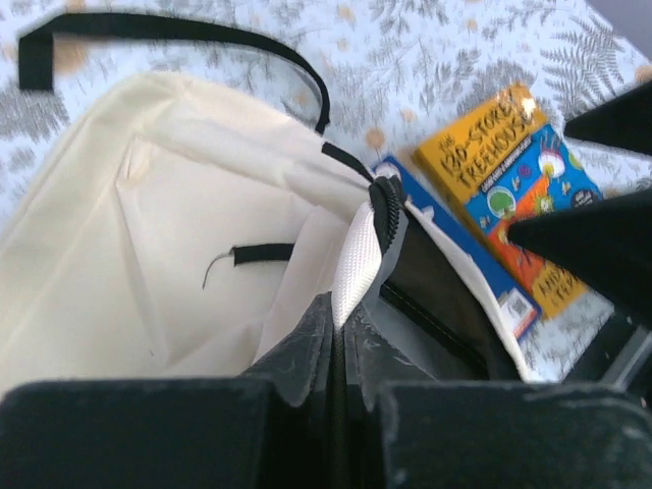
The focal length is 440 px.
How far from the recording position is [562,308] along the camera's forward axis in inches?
14.89

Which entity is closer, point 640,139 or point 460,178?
point 640,139

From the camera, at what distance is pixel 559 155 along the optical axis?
1.367 feet

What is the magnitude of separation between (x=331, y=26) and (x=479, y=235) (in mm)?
260

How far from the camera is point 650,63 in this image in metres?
0.499

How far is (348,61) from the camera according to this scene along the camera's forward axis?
441mm

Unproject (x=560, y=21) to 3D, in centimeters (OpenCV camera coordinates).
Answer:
(27.4, -26.0, 49.6)

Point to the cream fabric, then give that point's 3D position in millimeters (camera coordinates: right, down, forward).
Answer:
[116, 255], at (-144, 8, 308)

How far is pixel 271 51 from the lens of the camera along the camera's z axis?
1.415ft

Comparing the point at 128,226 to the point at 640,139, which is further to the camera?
the point at 128,226

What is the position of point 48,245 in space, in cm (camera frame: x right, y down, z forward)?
(-18.4, 0.0, 29.9)

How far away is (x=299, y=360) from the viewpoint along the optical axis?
0.088 m

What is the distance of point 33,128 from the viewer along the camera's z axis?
380mm

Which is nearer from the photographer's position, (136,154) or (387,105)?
(136,154)

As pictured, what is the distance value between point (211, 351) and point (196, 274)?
0.175 ft

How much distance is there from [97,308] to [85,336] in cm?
2.0

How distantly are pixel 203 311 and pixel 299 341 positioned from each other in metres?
0.217

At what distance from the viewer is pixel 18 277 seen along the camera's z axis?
0.960ft
